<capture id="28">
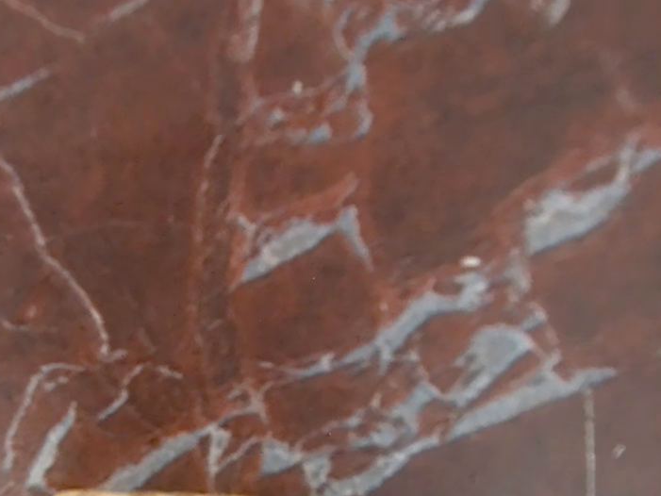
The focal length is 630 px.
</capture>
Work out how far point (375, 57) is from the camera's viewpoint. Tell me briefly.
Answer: Maybe 0.084 meters.
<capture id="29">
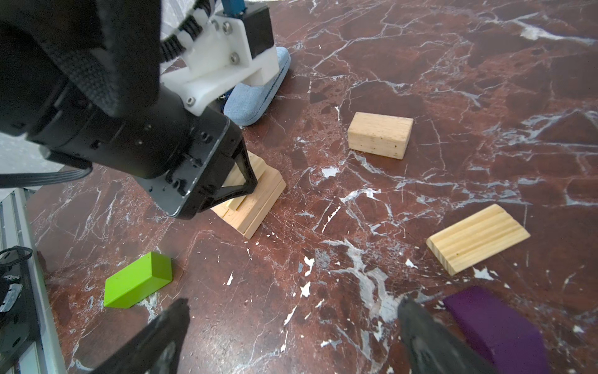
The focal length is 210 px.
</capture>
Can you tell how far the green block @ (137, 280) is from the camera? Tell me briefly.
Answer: Estimated at 0.226 meters.
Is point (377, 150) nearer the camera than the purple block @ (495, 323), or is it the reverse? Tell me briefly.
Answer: The purple block @ (495, 323) is nearer.
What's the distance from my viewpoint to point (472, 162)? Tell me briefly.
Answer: About 0.206 meters from the camera.
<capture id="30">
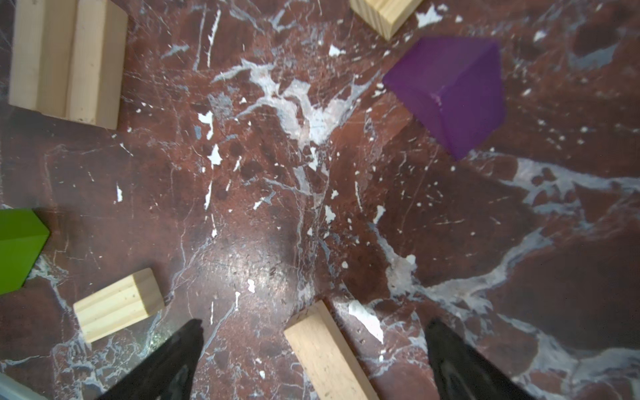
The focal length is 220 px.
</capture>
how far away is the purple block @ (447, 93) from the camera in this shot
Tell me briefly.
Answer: It's about 0.092 meters away.
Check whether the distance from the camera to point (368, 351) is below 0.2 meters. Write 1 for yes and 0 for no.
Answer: 1
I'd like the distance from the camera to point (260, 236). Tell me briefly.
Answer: About 0.144 meters.
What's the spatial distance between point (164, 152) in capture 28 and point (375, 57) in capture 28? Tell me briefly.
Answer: ~0.027 meters
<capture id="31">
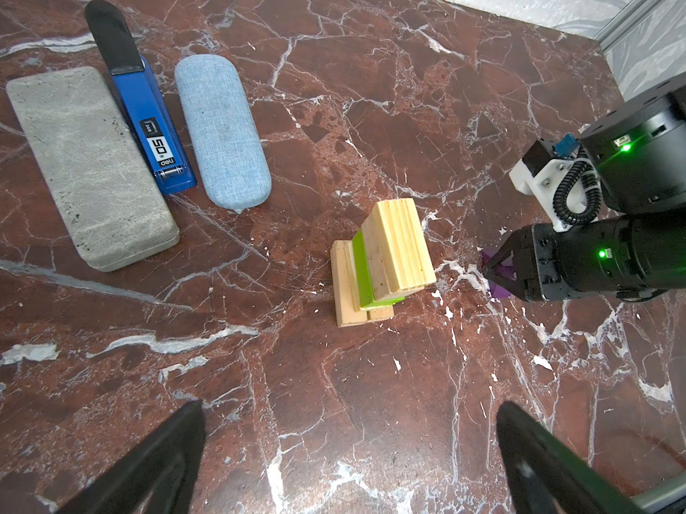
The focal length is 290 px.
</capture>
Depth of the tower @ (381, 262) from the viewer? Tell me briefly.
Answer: Roughly 0.206 meters.
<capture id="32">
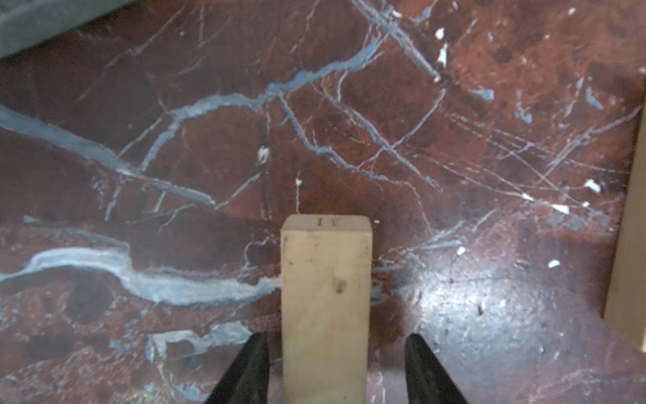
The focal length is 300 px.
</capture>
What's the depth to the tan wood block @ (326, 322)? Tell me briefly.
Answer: Roughly 0.086 meters from the viewpoint.
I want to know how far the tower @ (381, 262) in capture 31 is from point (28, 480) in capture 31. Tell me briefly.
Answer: Roughly 0.280 meters.
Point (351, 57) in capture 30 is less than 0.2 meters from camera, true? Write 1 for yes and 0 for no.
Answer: 1
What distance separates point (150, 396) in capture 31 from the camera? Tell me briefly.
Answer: Somewhere near 0.236 meters.
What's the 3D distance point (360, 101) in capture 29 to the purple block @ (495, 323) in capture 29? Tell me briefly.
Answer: Estimated: 0.251 meters.
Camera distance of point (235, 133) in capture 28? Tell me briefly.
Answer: The camera is 0.081 meters from point (235, 133) in capture 28.
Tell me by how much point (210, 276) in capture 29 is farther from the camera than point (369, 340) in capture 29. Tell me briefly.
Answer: Estimated 0.069 meters.
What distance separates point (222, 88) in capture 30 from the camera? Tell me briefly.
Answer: It's 0.144 meters away.
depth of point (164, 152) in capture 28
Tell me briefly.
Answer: Point (164, 152) in capture 28 sits about 0.078 meters away.
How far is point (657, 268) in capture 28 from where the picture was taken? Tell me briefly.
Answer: It's 0.097 meters away.
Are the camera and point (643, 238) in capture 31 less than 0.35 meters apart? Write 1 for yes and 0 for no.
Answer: 1
